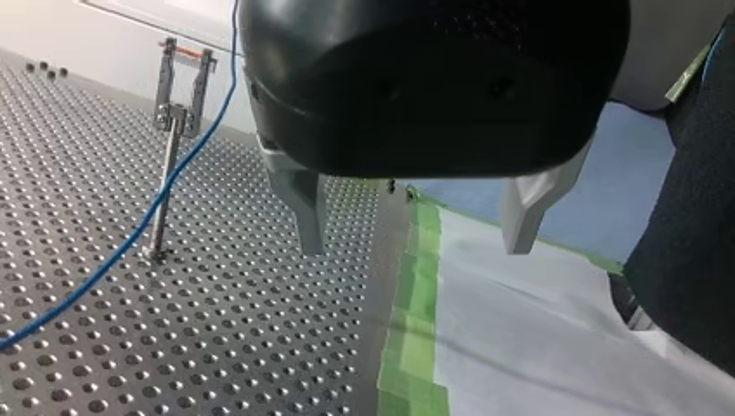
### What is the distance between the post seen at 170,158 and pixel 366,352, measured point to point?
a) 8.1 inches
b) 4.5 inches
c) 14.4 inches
a

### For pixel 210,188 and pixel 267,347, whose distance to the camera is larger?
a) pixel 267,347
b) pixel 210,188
b

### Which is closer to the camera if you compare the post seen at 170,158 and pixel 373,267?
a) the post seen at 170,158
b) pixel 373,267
a

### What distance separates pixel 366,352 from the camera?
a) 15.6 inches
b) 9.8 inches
a

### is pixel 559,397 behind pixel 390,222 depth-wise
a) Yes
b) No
b

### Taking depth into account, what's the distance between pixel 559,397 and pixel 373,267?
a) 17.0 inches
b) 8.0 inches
b

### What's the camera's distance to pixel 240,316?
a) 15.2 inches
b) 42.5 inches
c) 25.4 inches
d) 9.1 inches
a

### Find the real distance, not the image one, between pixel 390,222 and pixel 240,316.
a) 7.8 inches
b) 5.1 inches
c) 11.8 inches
c

